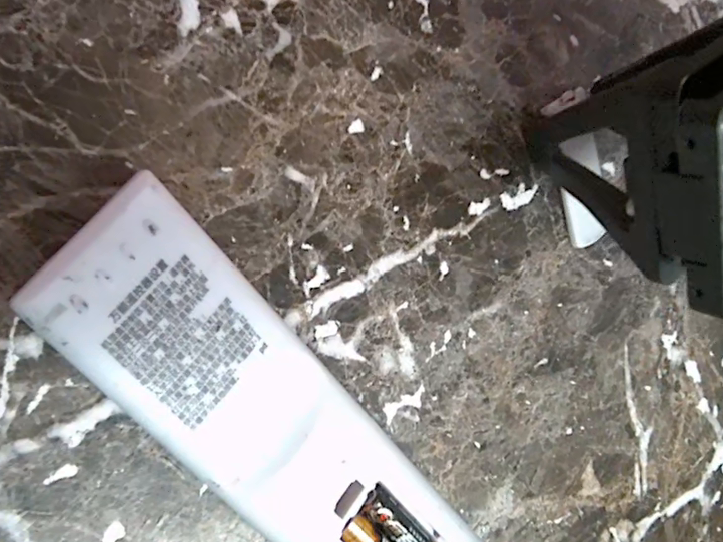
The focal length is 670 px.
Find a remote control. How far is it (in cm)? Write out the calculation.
Position in the image: (250, 417)
Endpoints: (217, 492), (333, 376)
Size in pixels = sqrt((333 - 217)^2 + (492 - 376)^2) = 164 px
Real size ≈ 4.7 cm
Distance from the camera = focal length * real size / size in pixels = 670 * 4.7 / 164 = 19.2 cm
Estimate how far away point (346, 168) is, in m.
0.235
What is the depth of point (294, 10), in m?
0.222
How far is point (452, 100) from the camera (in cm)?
25.7
